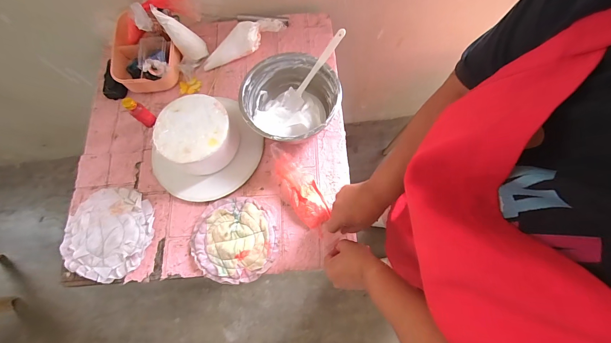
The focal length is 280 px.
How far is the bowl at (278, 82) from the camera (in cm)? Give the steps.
Edge pixels: (238, 96), (342, 96)
Physical span ≈ 21.1 cm
Span in pixels = 342 − 238 = 104 px
Distance = focal length × physical span ÷ span in pixels = 280 × 21.1 ÷ 104 = 56.8 cm
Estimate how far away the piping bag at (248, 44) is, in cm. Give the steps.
Edge pixels: (206, 71), (273, 18)
Physical span ≈ 20.3 cm
Span in pixels = √((273 − 206)² + (71 − 18)²) = 85 px
Distance = focal length × physical span ÷ span in pixels = 280 × 20.3 ÷ 85 = 66.9 cm
